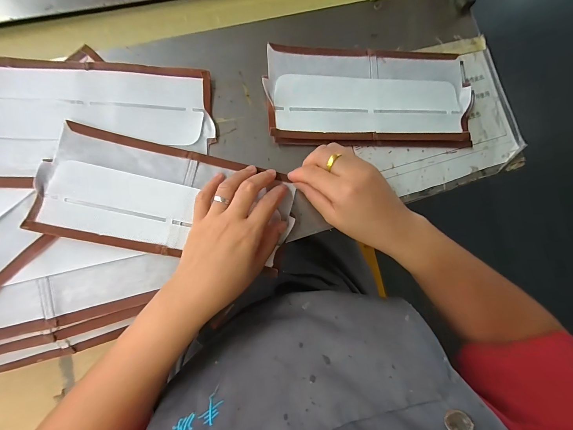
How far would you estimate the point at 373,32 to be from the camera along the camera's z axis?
1.042ft

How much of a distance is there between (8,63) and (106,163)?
5.13 inches

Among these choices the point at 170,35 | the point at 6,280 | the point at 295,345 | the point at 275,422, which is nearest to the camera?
the point at 275,422

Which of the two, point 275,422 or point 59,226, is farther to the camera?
point 59,226

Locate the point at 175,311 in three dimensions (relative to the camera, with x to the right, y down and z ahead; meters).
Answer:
(-0.089, 0.078, 0.217)

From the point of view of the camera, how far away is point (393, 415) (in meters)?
0.166

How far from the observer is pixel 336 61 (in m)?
0.301

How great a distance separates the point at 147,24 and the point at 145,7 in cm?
1.7

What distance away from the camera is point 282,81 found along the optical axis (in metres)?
0.286

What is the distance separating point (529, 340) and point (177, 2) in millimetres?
472

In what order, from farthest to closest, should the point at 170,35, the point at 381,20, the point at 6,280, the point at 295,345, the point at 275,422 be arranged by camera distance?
the point at 381,20 > the point at 170,35 > the point at 6,280 > the point at 295,345 > the point at 275,422

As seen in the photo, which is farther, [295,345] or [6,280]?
[6,280]

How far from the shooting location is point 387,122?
0.990 feet

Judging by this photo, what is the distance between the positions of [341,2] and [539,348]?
403 millimetres

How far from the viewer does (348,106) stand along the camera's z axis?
29.8cm

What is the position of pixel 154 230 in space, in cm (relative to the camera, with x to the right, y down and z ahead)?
(-12.6, 1.5, 25.7)

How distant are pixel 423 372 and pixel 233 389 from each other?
13.3 centimetres

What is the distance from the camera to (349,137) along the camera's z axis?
295 millimetres

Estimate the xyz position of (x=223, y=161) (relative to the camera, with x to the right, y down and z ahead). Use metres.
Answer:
(-0.065, -0.055, 0.279)

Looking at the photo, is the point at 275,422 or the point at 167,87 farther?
the point at 167,87

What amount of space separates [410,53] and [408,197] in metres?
0.171

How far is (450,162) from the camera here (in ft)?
1.038

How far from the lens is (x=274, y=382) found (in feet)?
0.625
